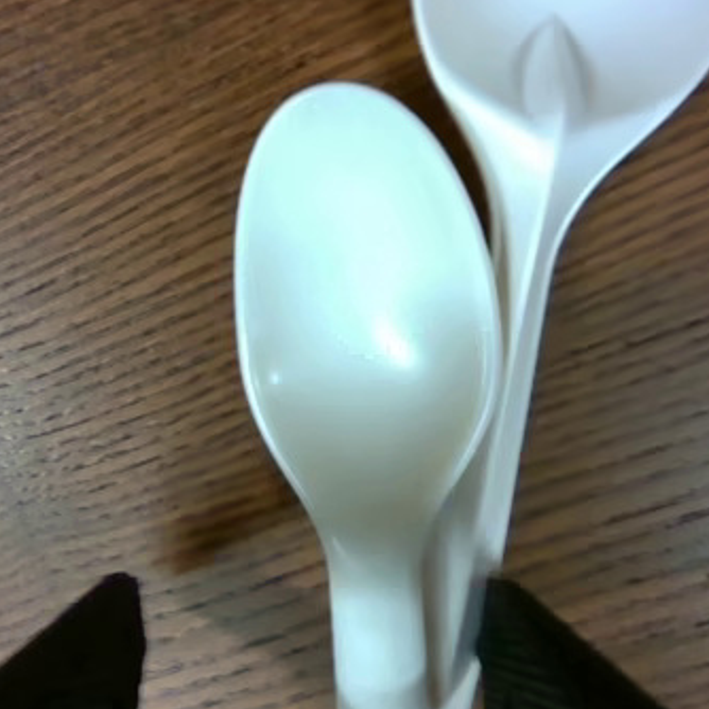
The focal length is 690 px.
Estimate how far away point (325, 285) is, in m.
0.09
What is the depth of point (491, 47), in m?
0.08
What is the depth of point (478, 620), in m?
0.10
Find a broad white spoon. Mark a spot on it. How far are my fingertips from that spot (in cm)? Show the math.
Where the fingertips would meet: pixel (308, 609), depth ≈ 9.5 cm
Broad white spoon: pixel (366, 287), depth ≈ 8.7 cm
Ahead = object depth - fingertip depth = 8.7 - 9.5 = -0.8 cm
Right of the fingertips ≈ 0.7 cm
Down from the fingertips ≈ -4.3 cm
Distance = sqrt(ahead^2 + right^2 + down^2) = sqrt((-0.8)^2 + 0.7^2 + (-4.3)^2) = 4.4 cm
